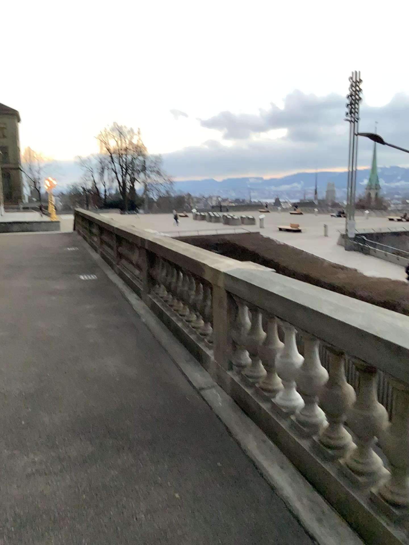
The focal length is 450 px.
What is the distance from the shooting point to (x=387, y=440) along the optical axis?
215 centimetres

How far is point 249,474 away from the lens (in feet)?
9.16

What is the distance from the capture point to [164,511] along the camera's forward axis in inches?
96.5

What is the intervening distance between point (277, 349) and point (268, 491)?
0.93 m

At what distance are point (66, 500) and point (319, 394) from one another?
1.57 m

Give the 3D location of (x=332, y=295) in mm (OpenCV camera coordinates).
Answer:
(782, 179, 2756)

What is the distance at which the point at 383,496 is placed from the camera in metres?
2.15

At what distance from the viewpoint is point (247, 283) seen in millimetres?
3352

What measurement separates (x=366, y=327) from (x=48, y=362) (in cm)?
351

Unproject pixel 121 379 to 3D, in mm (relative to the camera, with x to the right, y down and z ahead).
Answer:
(-767, 1049, 4230)

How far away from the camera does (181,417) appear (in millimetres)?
3510

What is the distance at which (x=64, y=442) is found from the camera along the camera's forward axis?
313 centimetres

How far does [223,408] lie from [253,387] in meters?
0.33

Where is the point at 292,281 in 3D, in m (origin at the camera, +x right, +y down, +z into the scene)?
(0.62, 0.10, 3.18)

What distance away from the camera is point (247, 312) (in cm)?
368

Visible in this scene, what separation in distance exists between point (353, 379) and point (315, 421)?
0.47 m

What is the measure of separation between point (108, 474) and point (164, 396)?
1146mm

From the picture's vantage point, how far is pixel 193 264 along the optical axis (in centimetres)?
451
